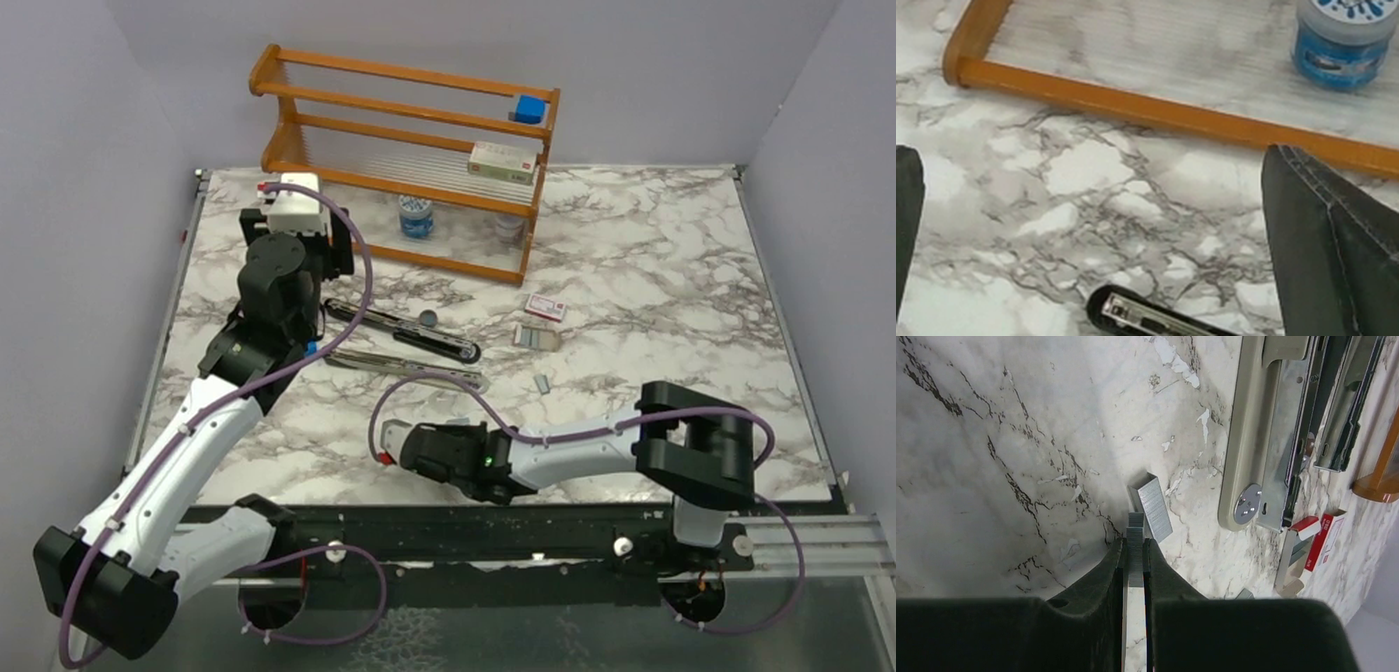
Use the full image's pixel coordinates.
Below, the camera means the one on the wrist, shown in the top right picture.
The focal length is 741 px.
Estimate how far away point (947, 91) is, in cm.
54.7
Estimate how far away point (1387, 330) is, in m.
0.083
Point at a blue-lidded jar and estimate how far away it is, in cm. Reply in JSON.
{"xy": [1347, 26], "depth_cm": 45.5}
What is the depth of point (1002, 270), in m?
0.465
